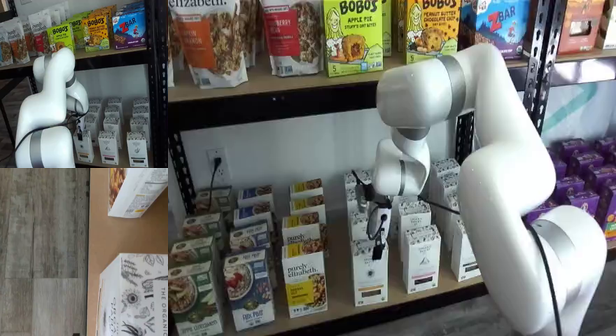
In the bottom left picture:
> Depth check: which is nearer the camera, the tan board at x=133, y=234 or the point at x=83, y=230?
The tan board at x=133, y=234
> From where the camera is, is the point at x=132, y=187 the more distant one compared to the point at x=29, y=300?
Nope
> So how far away from us is the point at x=88, y=258 in this picture? No need to be exact. Say it as you would aloud.
Thirty-six centimetres
> Estimate the true distance between the tan board at x=133, y=234 and the point at x=92, y=221. No need to be exact. Say it as you would aloud.
Seven centimetres
> what is distance of the point at x=92, y=221 to the camera
No need to be exact. Say it as you would aloud.
Thirty-six centimetres
> Estimate how far from the lens the point at x=18, y=310 is. No need to be exact. Say it as you would aloud.
Forty centimetres
> How far is the point at x=106, y=265 from me, looking through this camera? No need to be exact. Say it as you would aloud.
Thirty-five centimetres
